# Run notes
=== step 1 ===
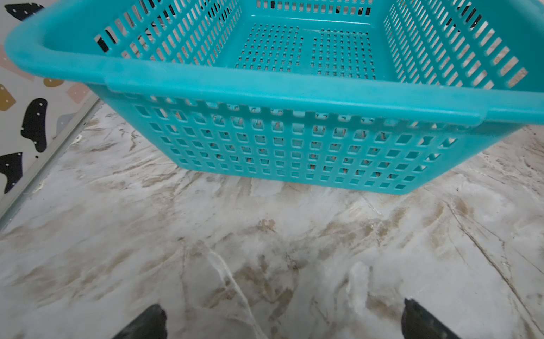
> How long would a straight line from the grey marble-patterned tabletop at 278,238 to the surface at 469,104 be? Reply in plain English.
Just about 0.122m.
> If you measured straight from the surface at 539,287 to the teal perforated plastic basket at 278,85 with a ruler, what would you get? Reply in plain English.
Best guess: 0.197m.
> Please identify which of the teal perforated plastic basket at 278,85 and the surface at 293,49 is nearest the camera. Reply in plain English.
It looks like the teal perforated plastic basket at 278,85 is nearer.
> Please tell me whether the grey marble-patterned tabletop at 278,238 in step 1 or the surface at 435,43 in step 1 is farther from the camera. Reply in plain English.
I'd go with the surface at 435,43 in step 1.
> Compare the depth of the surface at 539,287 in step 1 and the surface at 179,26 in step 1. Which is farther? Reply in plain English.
The surface at 179,26 in step 1 is deeper.
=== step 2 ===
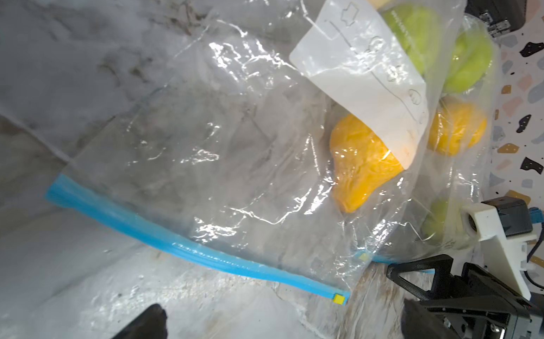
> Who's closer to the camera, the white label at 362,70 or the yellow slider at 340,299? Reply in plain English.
That would be the white label.
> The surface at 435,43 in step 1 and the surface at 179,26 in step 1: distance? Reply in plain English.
My estimate is 0.217m.
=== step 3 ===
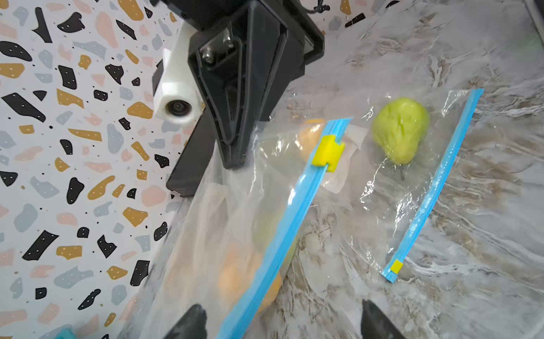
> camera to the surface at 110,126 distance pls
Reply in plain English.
That's 0.575m.
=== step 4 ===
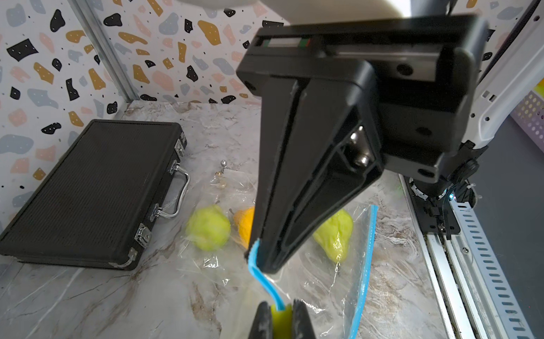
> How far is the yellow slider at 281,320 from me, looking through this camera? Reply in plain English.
It's about 0.086m away.
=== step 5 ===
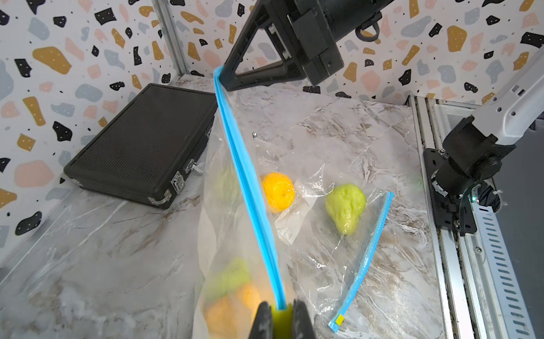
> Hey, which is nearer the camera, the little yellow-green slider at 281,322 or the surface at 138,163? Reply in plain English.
That's the little yellow-green slider at 281,322.
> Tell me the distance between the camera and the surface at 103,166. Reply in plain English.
Somewhere near 0.470m.
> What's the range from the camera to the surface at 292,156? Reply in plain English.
0.555m from the camera.
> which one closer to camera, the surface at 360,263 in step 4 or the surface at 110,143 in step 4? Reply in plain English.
the surface at 360,263 in step 4
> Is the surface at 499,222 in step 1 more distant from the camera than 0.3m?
no
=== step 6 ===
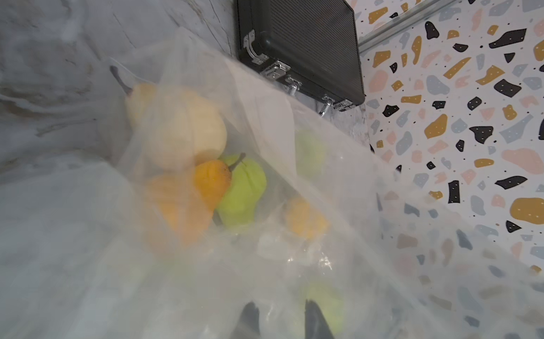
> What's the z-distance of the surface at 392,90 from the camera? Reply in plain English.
0.663m from the camera.
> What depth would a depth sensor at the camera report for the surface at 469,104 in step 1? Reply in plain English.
The camera is 0.077m from the surface at 469,104 in step 1.
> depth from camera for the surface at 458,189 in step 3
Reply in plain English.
Close to 0.278m.
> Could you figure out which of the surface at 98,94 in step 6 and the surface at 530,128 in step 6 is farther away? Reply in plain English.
The surface at 530,128 in step 6 is the more distant one.
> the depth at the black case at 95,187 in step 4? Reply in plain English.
0.440m, roughly.
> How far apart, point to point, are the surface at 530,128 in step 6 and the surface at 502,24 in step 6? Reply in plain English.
They're about 0.223m apart.
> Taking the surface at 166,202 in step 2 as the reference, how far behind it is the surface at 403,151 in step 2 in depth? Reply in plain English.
0.037m more distance.
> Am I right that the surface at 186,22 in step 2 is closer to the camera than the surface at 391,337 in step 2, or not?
yes
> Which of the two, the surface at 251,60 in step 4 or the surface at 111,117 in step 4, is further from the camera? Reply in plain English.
the surface at 111,117 in step 4
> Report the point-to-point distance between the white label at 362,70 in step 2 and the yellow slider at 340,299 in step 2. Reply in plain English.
Close to 0.209m.
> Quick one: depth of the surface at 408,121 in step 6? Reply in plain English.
It's roughly 0.630m from the lens.
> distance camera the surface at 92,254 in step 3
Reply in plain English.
That's 0.512m.
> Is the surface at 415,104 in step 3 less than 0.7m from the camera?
yes
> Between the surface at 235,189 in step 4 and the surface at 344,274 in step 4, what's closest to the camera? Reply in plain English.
Pretty sure it's the surface at 344,274 in step 4.
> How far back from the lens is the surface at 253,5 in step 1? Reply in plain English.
The camera is 0.359m from the surface at 253,5 in step 1.
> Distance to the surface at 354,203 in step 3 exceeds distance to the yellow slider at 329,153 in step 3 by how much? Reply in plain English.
Looks like 0.244m.
